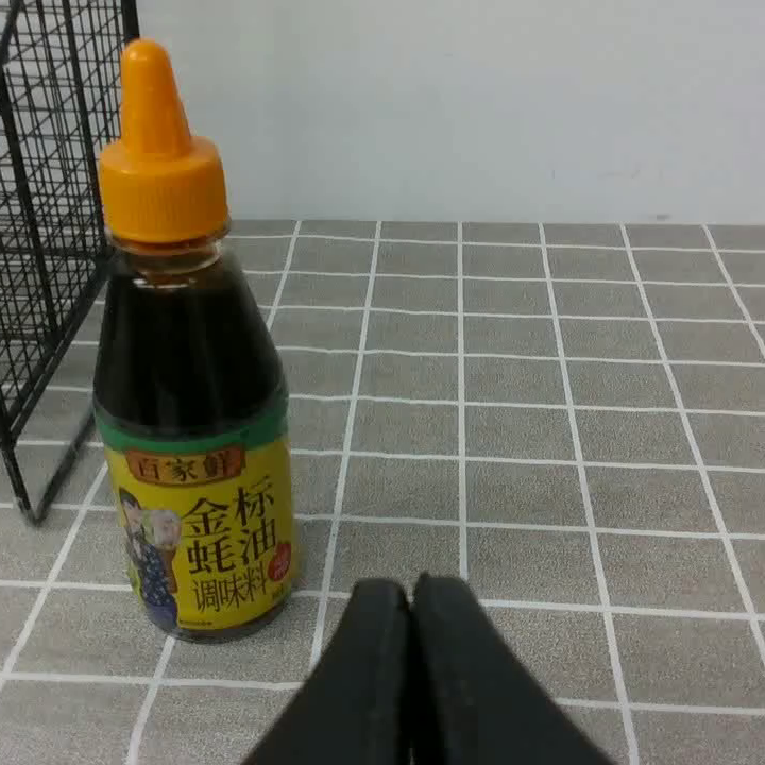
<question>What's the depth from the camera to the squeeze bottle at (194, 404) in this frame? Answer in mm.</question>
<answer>263 mm or so.</answer>
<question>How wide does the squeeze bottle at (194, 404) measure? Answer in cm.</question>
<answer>roughly 4.7 cm</answer>
